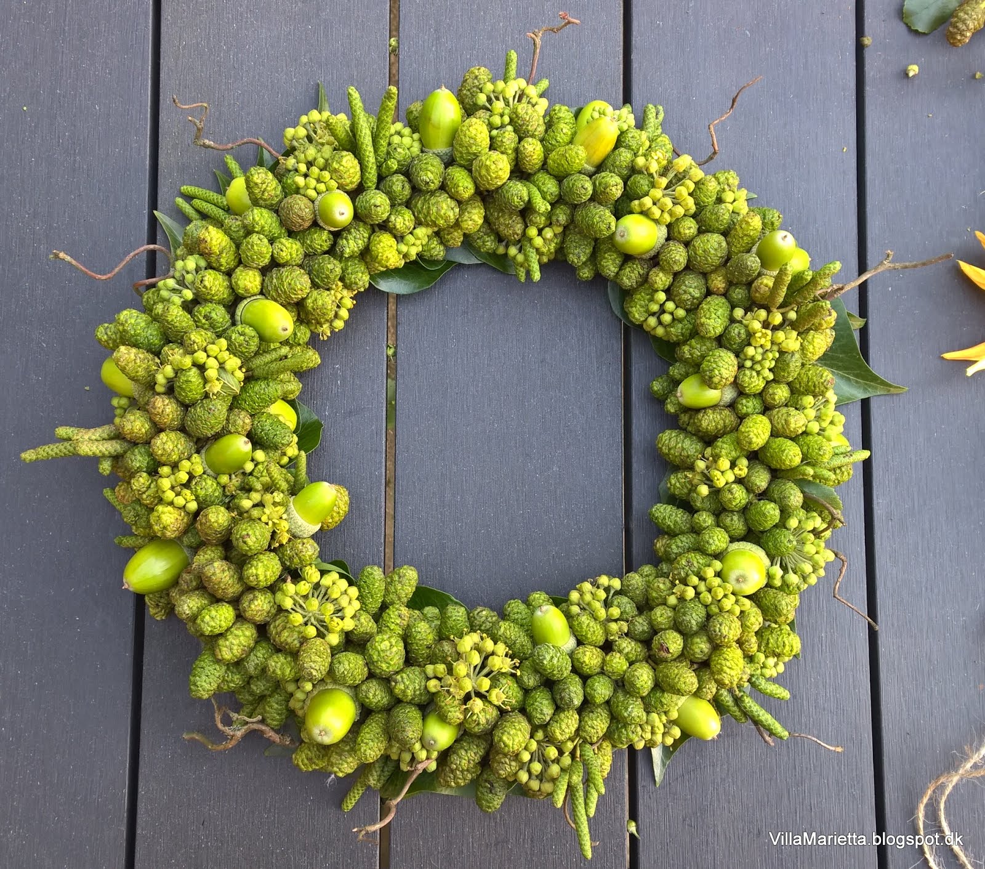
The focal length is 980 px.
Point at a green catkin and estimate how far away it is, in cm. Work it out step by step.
Pixel: (362, 139)
Edge pixels: (352, 87), (372, 189)
Size in the image = √((372 − 352)² + (189 − 87)²) = 104 px
Real size ≈ 4.2 cm
Distance from the camera = focal length × real size ÷ size in the image = 980 × 4.2 ÷ 104 = 39.6 cm
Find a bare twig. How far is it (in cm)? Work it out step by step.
Pixel: (883, 268)
Edge pixels: (820, 297), (953, 253)
Size in the image = √((953 − 820)² + (297 − 253)²) = 140 px
Real size ≈ 5.4 cm
Distance from the camera = focal length × real size ÷ size in the image = 980 × 5.4 ÷ 140 = 37.8 cm
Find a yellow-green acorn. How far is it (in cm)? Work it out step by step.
Pixel: (439, 121)
Edge pixels: (438, 154), (443, 88)
Size in the image = √((443 − 438)² + (154 − 88)²) = 66 px
Real size ≈ 2.7 cm
Distance from the camera = focal length × real size ÷ size in the image = 980 × 2.7 ÷ 66 = 40.1 cm
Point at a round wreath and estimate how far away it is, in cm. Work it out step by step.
Pixel: (394, 627)
Edge pixels: (22, 455), (842, 483)
Size in the image = √((842 − 22)² + (483 − 455)²) = 820 px
Real size ≈ 32.5 cm
Distance from the camera = focal length × real size ÷ size in the image = 980 × 32.5 ÷ 820 = 38.8 cm
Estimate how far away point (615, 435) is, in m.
0.438
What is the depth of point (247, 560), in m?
0.376
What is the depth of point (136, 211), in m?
0.444
